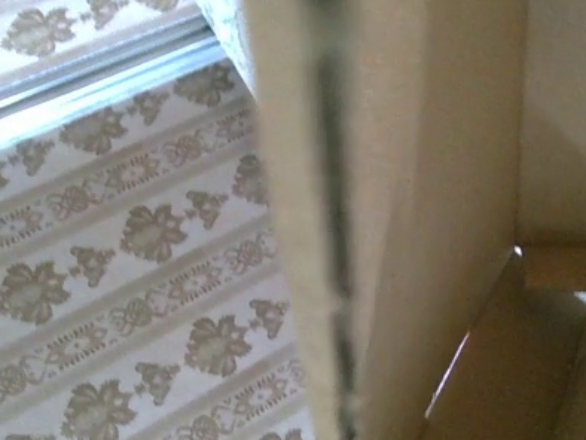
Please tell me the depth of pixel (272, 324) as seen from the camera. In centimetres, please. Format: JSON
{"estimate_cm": 63.5}
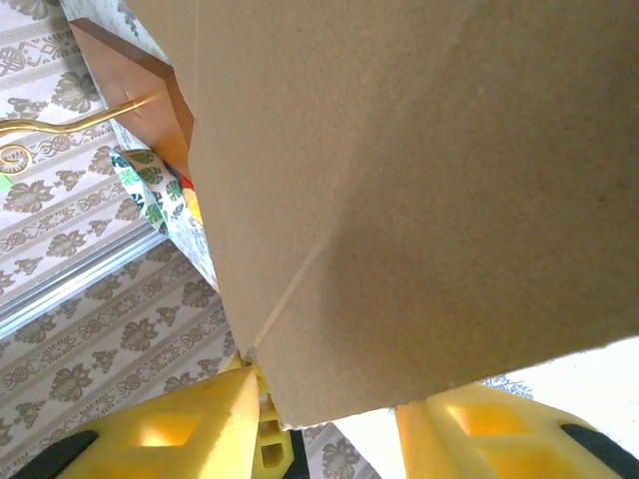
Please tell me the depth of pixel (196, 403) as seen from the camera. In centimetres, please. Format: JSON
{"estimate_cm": 7.3}
